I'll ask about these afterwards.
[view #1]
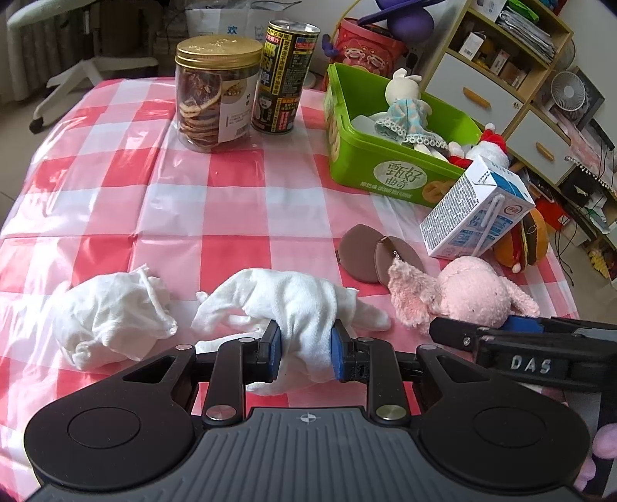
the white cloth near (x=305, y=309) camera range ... 141 mm
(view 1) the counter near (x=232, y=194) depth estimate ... 247 mm
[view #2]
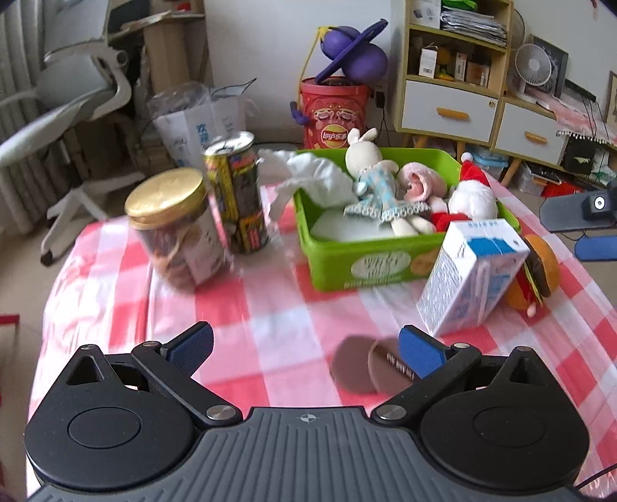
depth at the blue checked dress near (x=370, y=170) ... 315 mm
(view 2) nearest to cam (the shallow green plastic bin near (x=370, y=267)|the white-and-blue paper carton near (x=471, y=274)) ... the white-and-blue paper carton
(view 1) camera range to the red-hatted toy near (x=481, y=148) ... 287 mm
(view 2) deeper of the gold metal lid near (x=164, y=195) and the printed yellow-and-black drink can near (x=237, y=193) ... the printed yellow-and-black drink can
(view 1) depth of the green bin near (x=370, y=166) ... 261 mm
